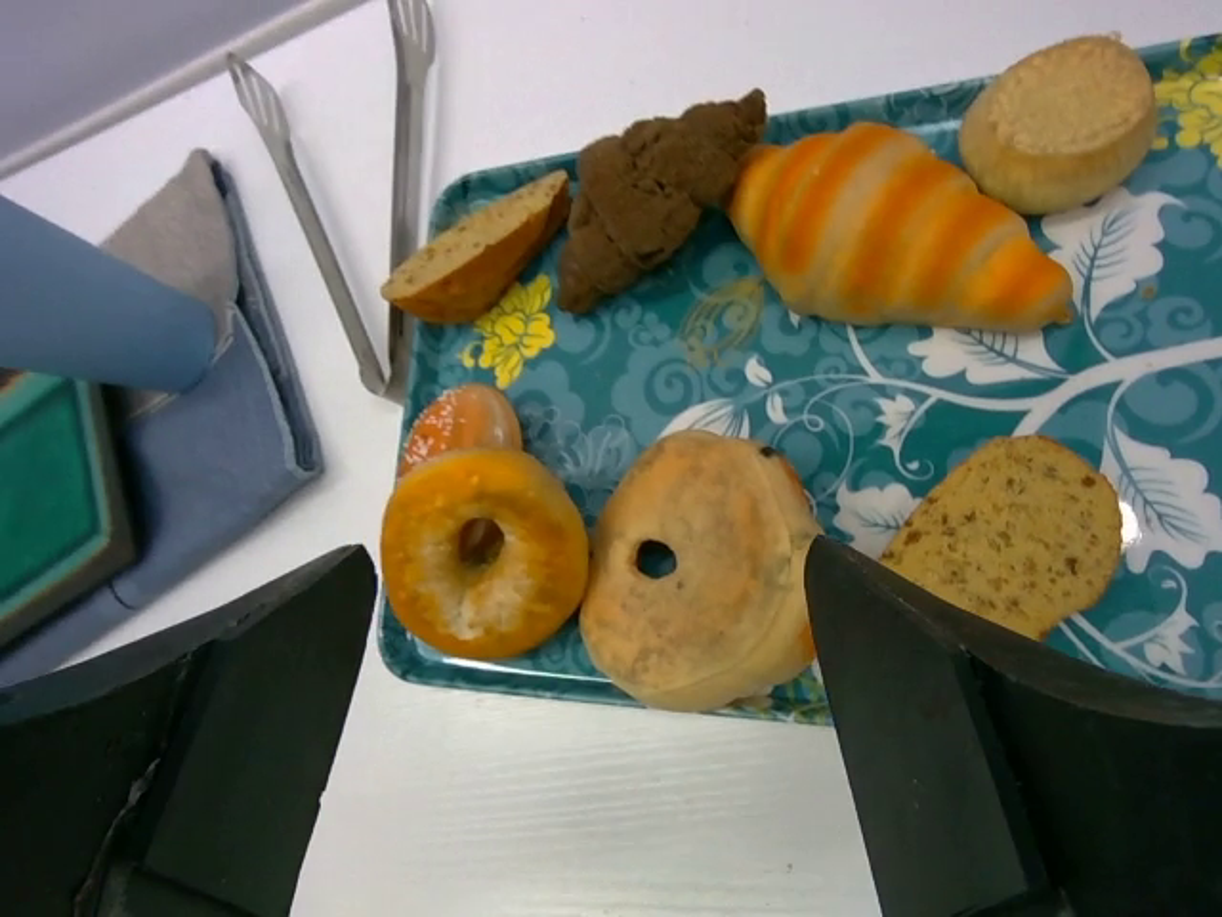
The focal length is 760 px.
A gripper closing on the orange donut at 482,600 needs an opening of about 8.2 cm.
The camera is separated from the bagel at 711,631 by 26.4 cm.
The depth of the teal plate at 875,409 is 31.1 cm.
